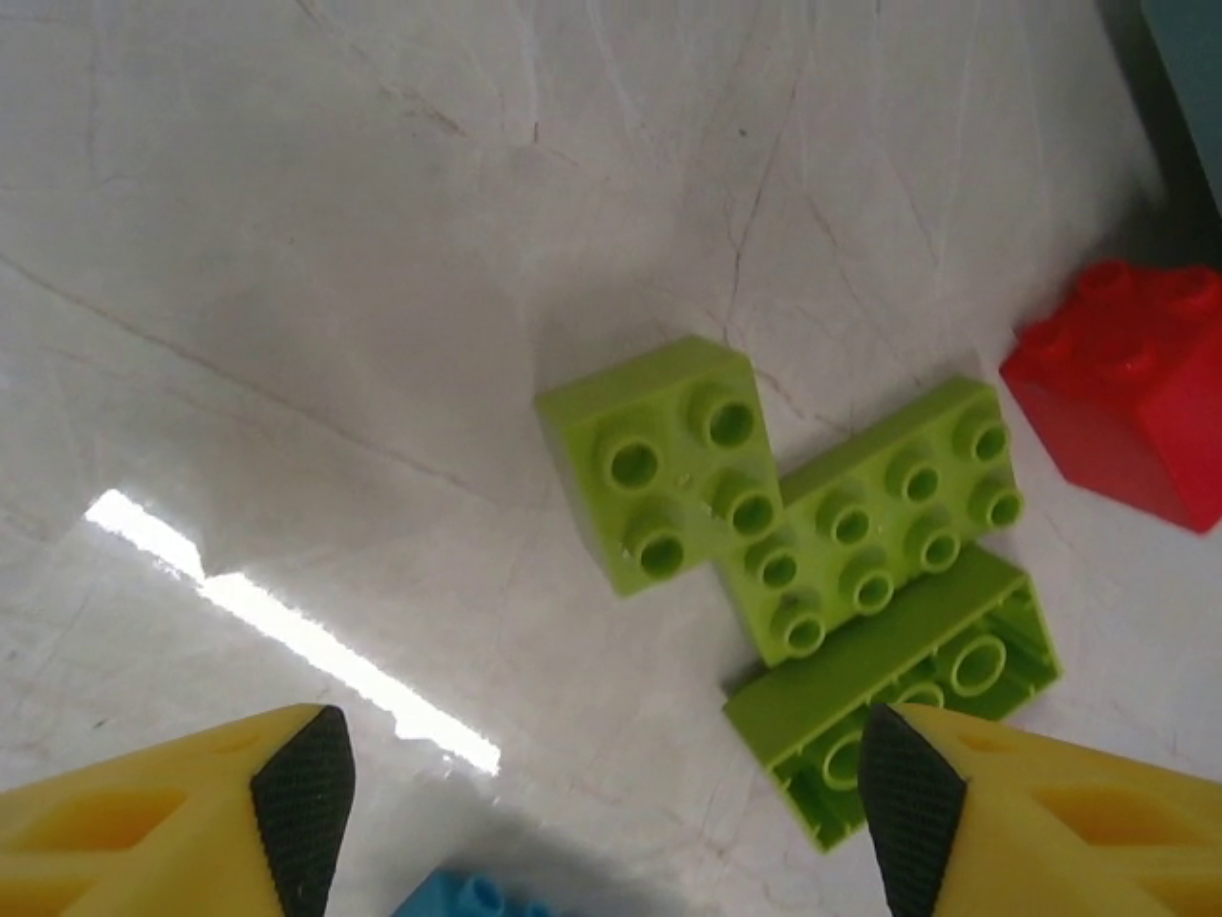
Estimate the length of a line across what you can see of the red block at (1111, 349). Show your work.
Actual span ≈ 4.9 cm
Opposite edges: (1111, 260), (1111, 497)
Span in the image = 497 − 260 = 237 px
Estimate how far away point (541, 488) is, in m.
0.132
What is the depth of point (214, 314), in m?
0.108
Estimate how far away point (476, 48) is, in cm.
10.7
